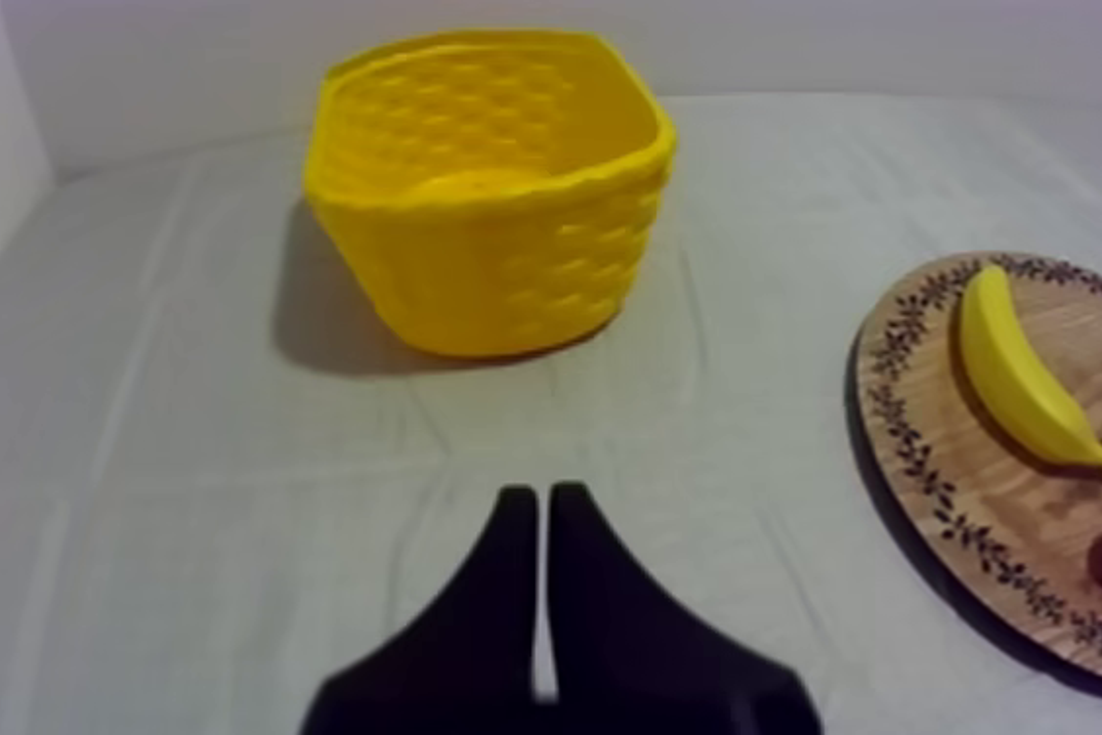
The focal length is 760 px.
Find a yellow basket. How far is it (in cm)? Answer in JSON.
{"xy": [497, 139], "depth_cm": 53.9}
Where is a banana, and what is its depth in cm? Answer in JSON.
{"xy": [1034, 409], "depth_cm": 33.2}
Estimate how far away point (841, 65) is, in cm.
69.2
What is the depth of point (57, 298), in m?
0.526
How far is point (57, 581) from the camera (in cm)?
32.6
